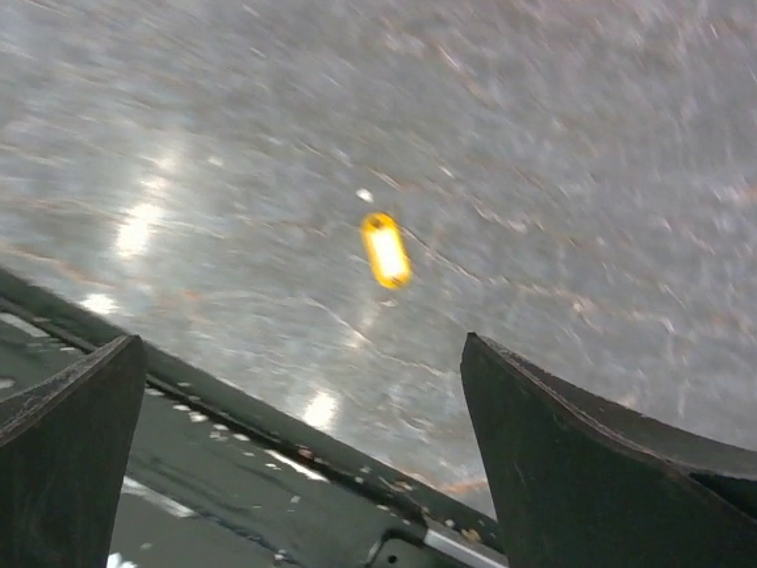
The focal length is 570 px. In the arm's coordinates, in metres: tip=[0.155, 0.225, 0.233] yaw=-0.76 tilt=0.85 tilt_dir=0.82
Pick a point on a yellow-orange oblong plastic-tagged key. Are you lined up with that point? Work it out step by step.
Yellow-orange oblong plastic-tagged key: at (388, 257)
Where the gripper would land if it went straight down: (312, 298)
Offset right in the picture ~ 0.049 m
Offset up in the picture ~ 0.027 m
Picture right, in the arm's axes = (cos(yaw), sin(yaw)) = (cos(-0.76), sin(-0.76)) = (0.725, -0.689)
Picture up, in the arm's axes = (-sin(yaw), cos(yaw)) = (0.689, 0.725)
Move = offset right * picture right + offset up * picture up = 0.049 * (0.725, -0.689) + 0.027 * (0.689, 0.725) = (0.054, -0.014) m
Target = tip + move = (0.155, 0.225) + (0.054, -0.014) = (0.209, 0.211) m
Distance to move = sqrt(0.054**2 + (-0.014)**2) = 0.056 m
Lined up (within 0.02 m)? 0.056 >= 0.02, so no
